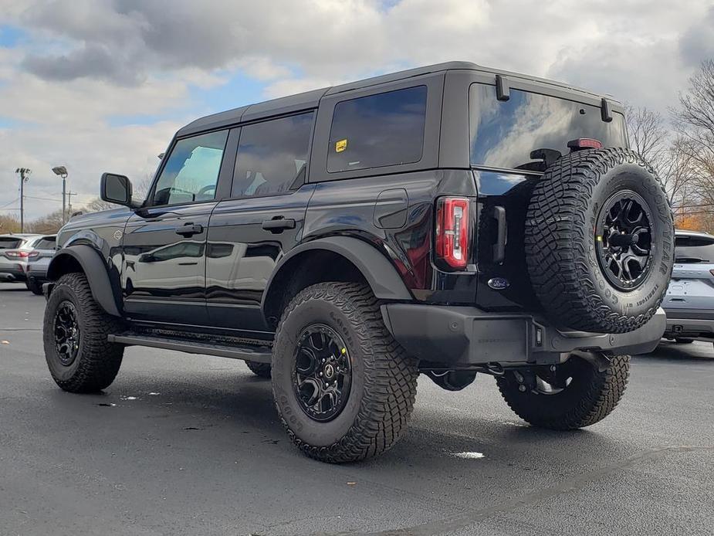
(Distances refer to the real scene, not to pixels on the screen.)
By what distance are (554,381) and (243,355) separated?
2.04m

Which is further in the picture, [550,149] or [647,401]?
[647,401]

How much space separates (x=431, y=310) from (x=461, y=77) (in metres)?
1.26

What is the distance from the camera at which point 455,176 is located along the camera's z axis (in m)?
4.05

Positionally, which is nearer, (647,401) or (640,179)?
(640,179)

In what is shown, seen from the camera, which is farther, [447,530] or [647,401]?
[647,401]

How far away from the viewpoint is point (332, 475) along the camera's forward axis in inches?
165

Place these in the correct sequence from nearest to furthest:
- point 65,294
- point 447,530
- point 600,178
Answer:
point 447,530, point 600,178, point 65,294

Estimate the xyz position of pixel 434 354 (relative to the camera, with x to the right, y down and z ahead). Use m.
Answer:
(0.38, 0.42, 3.98)

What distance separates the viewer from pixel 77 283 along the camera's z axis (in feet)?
21.1

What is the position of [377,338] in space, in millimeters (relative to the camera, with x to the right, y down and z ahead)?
(107, 364, 4164)

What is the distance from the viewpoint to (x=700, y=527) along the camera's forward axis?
3418 millimetres

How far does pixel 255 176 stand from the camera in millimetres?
5336

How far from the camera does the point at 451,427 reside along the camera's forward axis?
550 centimetres

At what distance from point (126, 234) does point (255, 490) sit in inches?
114

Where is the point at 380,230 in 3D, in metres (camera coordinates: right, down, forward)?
(0.12, -0.19, 4.20)

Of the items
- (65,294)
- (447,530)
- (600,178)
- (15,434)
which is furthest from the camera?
(65,294)

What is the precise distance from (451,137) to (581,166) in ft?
2.20

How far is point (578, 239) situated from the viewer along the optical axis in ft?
12.8

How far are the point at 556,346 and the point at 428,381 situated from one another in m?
3.73

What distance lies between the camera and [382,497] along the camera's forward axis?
12.5 ft

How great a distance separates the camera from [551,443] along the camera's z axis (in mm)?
5059

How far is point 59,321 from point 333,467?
11.0 feet
